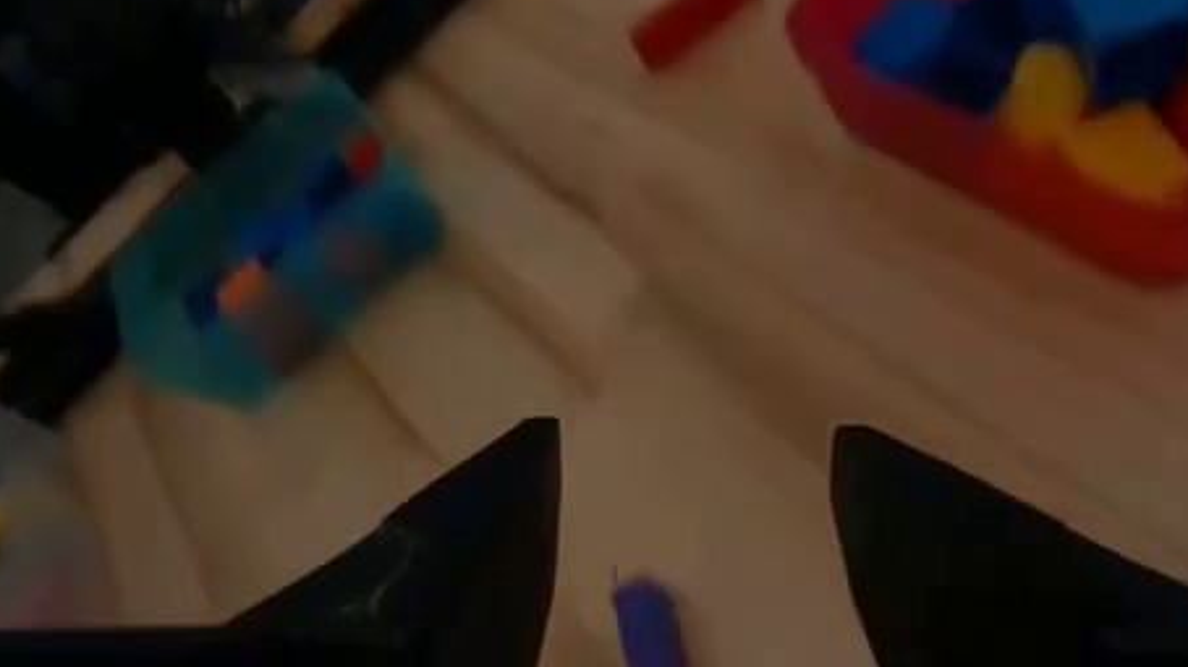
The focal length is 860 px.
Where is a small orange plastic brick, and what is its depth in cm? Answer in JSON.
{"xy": [1121, 147], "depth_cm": 30.0}
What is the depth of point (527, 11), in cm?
57.2
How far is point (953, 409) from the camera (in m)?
0.315
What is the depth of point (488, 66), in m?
0.559
